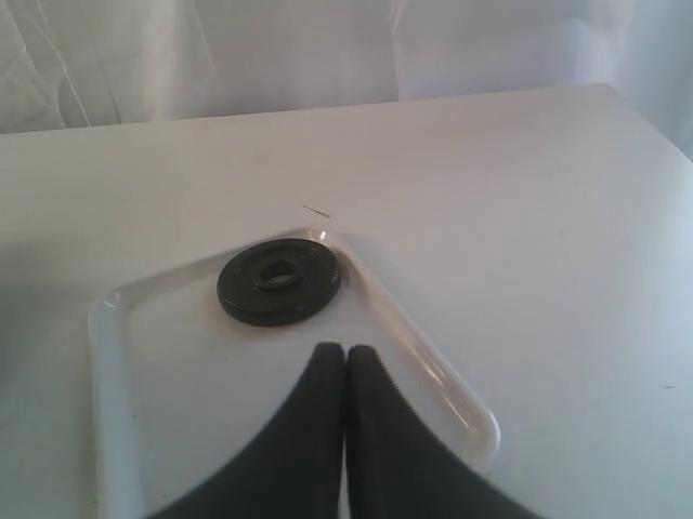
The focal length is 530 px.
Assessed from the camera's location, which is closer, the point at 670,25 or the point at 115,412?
the point at 115,412

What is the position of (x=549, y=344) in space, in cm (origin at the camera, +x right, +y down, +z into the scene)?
(12.9, 7.0, 33.9)

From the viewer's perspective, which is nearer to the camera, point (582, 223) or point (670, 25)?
point (582, 223)

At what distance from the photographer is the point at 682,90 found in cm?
68.8

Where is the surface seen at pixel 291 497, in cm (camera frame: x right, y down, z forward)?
(-0.6, 3.1, 6.2)

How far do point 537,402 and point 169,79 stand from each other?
0.591 m

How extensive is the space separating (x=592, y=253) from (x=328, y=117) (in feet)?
1.274

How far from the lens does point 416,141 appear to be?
1.977ft

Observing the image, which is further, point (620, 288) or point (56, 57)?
point (56, 57)

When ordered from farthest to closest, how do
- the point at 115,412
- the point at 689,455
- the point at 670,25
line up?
the point at 670,25
the point at 115,412
the point at 689,455

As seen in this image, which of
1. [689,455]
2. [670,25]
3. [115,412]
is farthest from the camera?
[670,25]

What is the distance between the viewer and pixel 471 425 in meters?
0.299

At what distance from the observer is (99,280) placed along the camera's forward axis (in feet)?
1.498

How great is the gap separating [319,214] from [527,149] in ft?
0.756

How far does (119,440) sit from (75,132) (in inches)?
22.04

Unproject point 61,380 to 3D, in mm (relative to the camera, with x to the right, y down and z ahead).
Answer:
(-193, 99, 366)

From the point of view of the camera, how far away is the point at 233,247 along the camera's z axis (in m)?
0.472

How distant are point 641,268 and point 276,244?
0.274m

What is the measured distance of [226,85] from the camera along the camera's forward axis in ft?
2.281

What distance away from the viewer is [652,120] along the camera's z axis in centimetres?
70.7

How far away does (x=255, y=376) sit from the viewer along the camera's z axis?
1.132ft

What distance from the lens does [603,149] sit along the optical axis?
535mm

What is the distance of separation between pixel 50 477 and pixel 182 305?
0.143 meters
